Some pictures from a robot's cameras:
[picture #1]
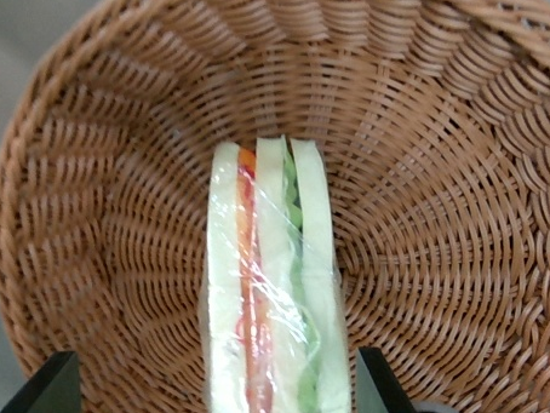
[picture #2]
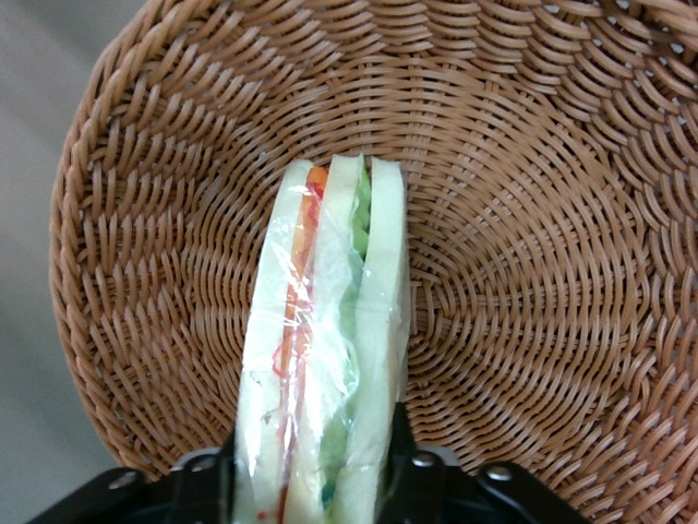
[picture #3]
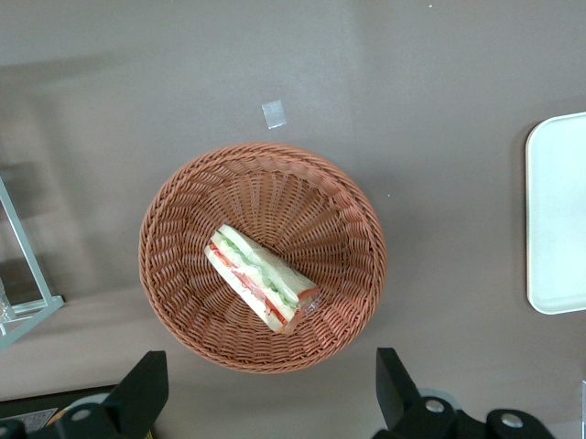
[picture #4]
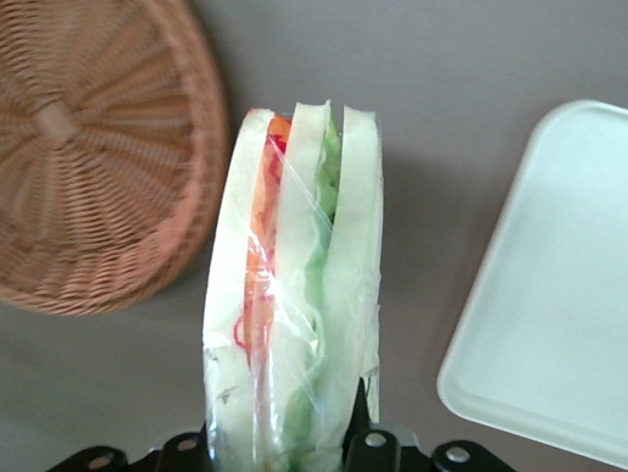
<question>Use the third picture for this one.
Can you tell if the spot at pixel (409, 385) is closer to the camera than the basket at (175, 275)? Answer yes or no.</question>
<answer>yes</answer>
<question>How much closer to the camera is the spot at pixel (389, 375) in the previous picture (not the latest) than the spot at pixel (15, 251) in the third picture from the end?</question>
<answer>12.5 cm</answer>
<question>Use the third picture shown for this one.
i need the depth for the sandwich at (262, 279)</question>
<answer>roughly 38.7 cm</answer>
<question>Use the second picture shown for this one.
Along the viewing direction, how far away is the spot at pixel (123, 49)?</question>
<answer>roughly 15.4 cm</answer>
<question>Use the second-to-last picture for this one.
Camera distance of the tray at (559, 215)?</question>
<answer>roughly 46.1 cm</answer>
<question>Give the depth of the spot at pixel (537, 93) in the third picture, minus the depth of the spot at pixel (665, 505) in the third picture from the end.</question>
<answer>25.8 cm</answer>
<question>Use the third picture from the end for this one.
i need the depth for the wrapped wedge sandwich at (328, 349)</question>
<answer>roughly 12.6 cm</answer>
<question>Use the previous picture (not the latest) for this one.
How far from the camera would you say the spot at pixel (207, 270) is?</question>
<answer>roughly 47.3 cm</answer>
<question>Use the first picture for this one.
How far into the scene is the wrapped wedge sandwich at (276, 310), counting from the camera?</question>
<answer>roughly 17.6 cm</answer>
